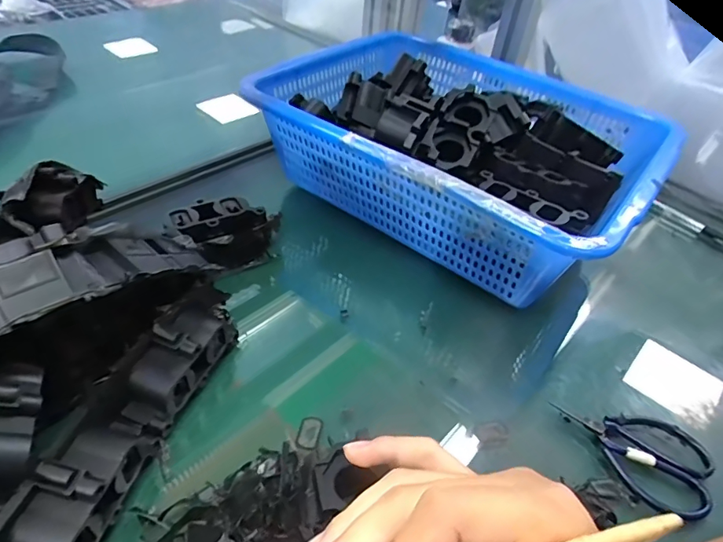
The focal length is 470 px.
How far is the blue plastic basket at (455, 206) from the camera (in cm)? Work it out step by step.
Endpoints: (257, 72), (615, 252)
Real span ≈ 46.2 cm
Span in pixels = √((615 − 257)² + (252 − 72)²) = 401 px
Distance = focal length × real span / span in pixels = 470 × 46.2 / 401 = 54.1 cm
